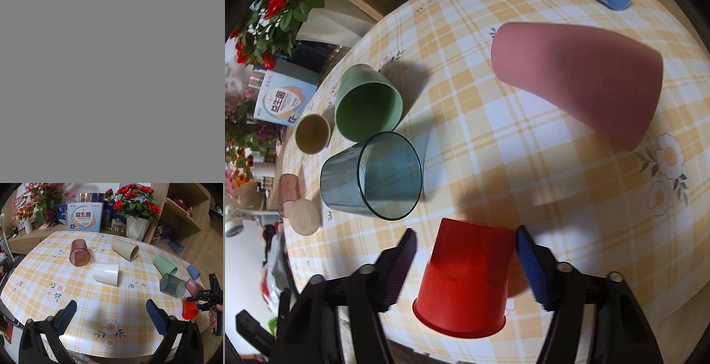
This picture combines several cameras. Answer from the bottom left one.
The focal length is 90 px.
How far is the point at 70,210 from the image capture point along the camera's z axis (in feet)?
1.47

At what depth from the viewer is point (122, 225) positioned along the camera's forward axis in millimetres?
693

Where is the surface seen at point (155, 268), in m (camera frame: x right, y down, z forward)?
(0.204, -0.033, 0.355)

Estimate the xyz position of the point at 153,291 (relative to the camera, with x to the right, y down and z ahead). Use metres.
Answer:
(0.143, 0.056, 0.262)

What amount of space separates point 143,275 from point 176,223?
2.834 ft

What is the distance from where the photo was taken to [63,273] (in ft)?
0.82

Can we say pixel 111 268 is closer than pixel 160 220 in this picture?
Yes

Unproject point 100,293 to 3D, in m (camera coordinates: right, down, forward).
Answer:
(-0.029, 0.048, 0.231)

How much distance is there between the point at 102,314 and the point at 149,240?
1.760ft

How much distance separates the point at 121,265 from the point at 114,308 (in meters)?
0.17

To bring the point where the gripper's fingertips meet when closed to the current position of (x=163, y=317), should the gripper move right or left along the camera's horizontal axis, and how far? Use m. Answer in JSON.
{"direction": "right", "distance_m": 0.053}

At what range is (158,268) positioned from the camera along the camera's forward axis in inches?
13.33

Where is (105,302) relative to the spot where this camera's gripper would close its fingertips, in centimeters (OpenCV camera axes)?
(-1.4, 3.6, 8.4)

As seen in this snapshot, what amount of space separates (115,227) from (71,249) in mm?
610

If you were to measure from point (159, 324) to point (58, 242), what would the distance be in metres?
0.52

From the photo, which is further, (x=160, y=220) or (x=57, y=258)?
(x=160, y=220)

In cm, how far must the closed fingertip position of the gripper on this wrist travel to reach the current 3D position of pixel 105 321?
8.9

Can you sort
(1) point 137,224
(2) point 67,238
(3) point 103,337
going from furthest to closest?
1. (1) point 137,224
2. (2) point 67,238
3. (3) point 103,337

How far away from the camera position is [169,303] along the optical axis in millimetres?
239

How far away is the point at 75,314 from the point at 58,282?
114 mm

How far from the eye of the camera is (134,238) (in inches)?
21.42

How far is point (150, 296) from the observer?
248mm

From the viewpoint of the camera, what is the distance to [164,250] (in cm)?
61.4

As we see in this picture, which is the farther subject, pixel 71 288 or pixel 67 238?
pixel 67 238

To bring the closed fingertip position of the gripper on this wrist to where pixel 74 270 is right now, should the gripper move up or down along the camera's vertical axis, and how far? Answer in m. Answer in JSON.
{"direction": "up", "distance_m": 0.051}

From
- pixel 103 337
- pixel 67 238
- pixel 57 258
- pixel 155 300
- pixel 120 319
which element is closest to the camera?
pixel 103 337

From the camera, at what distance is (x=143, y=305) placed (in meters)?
0.22
